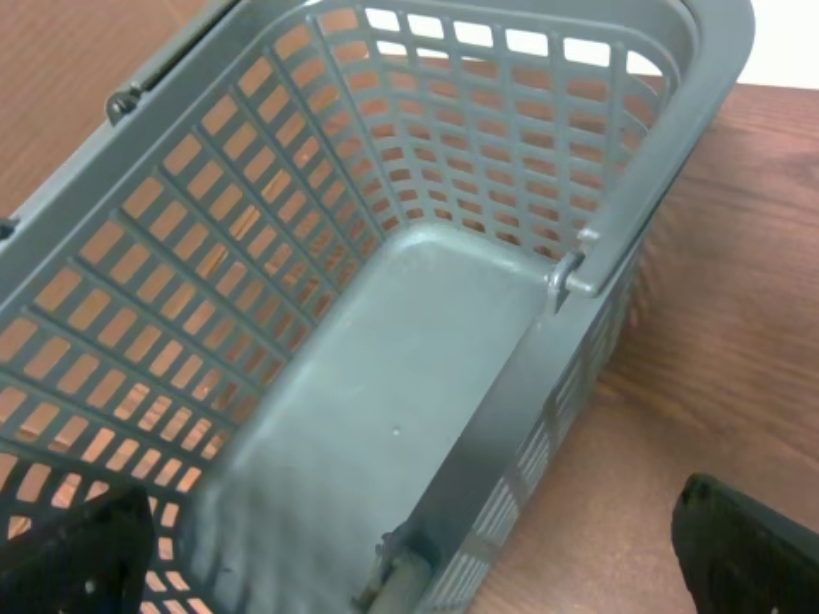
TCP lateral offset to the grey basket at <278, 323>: Left 0.11 m.
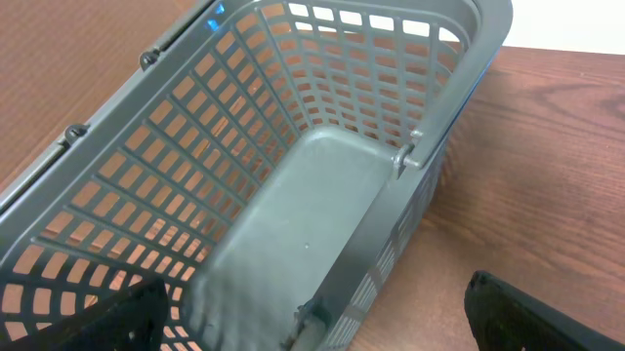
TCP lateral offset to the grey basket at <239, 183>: Left 0.11 m.
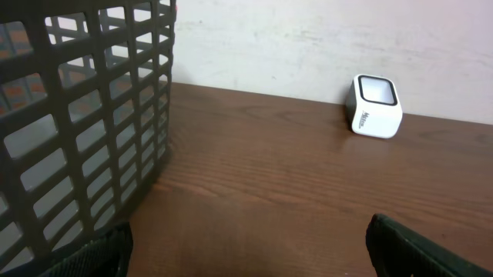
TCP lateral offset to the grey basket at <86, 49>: Left 0.09 m.
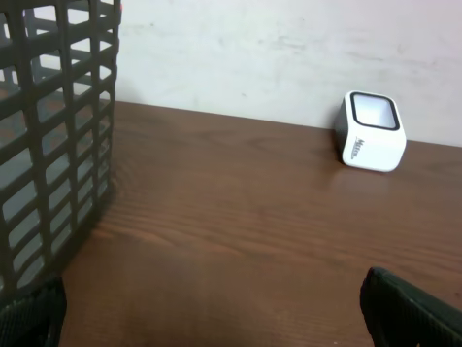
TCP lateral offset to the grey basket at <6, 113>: Left 0.10 m.
